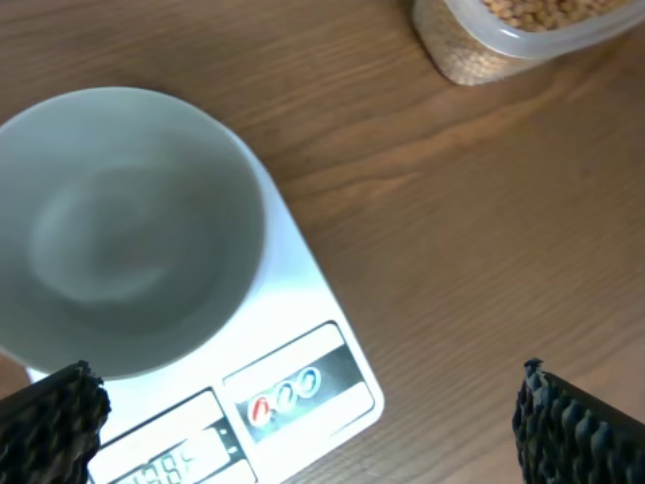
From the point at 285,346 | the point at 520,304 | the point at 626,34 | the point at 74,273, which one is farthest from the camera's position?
the point at 626,34

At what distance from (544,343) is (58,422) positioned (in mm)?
285

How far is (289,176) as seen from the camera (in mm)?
278

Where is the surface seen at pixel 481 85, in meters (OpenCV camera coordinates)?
(0.117, -0.116, 0.323)

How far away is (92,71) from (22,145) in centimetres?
11.6

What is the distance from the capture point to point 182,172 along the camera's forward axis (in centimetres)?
21.9

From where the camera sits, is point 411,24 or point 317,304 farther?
point 411,24

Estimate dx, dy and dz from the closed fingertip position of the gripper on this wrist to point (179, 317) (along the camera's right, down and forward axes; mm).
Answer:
(-65, 2, 110)

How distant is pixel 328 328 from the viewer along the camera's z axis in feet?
0.785

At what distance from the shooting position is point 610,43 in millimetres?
358

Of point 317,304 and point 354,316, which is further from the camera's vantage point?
point 354,316

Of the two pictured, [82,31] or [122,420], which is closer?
[122,420]

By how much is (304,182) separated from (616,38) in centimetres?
29.6

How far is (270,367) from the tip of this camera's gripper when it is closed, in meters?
0.140

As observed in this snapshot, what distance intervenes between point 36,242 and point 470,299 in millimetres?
246

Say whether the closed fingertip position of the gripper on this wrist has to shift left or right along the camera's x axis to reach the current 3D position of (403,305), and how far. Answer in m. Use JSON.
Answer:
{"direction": "right", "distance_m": 0.053}

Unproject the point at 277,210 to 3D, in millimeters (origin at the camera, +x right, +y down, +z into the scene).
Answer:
(-25, -18, 245)

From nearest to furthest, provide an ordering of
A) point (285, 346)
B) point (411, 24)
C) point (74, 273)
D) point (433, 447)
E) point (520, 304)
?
1. point (74, 273)
2. point (285, 346)
3. point (433, 447)
4. point (520, 304)
5. point (411, 24)

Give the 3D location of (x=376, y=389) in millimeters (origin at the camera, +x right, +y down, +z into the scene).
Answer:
(30, 82, 244)

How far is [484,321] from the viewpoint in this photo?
0.924 feet

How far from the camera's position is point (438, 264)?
28.4 centimetres

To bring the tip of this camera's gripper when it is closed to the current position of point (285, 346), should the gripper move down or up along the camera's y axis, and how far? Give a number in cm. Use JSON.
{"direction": "down", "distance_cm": 2.2}

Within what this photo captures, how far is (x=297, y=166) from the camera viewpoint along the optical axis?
0.920 feet

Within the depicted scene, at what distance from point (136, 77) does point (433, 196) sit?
20.7cm

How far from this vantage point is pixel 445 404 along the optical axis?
265 millimetres

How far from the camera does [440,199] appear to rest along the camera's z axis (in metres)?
0.295

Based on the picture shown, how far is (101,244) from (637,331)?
34.3cm
